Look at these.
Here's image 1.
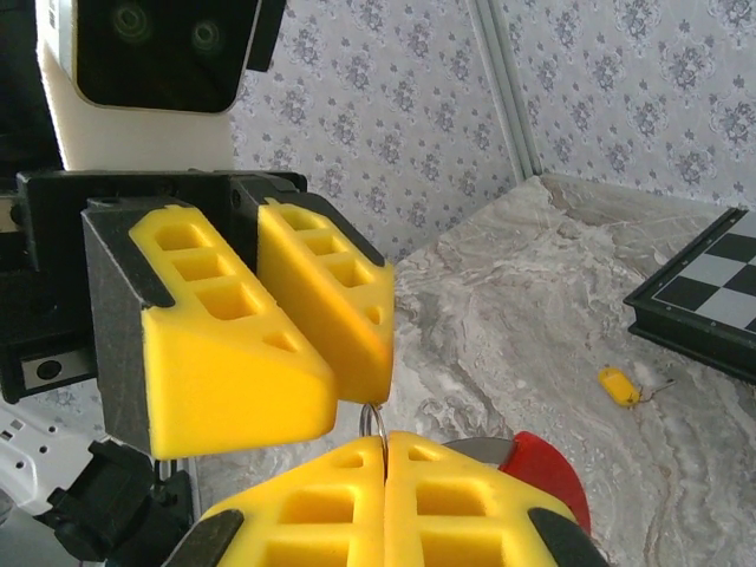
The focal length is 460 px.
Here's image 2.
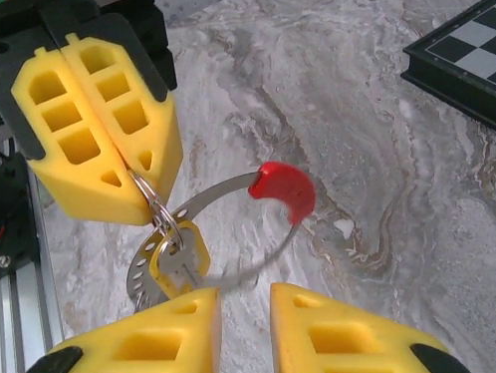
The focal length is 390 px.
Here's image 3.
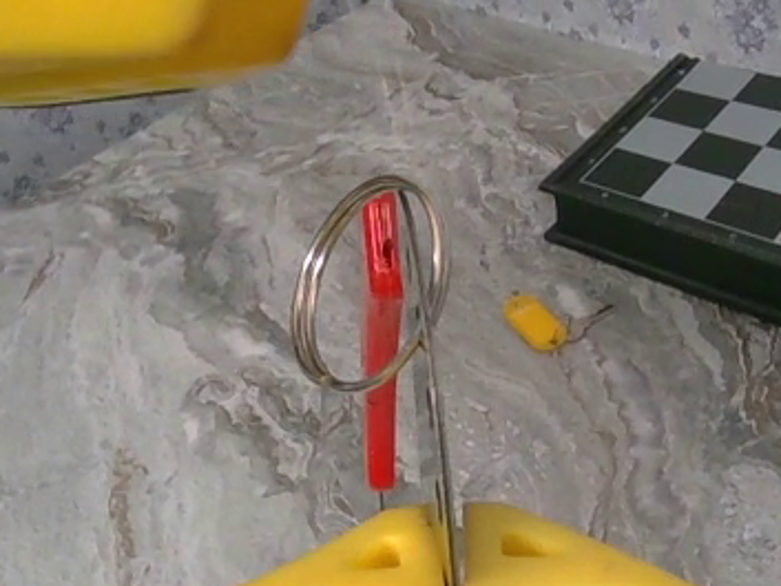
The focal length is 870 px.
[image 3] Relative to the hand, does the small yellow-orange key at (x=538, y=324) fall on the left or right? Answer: The answer is right.
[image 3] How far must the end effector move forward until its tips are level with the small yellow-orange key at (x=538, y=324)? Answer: Approx. 13.7 inches.
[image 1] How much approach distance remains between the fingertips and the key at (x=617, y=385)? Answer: Approx. 10.9 inches.
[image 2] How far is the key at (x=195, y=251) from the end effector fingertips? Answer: It's 1.9 inches.
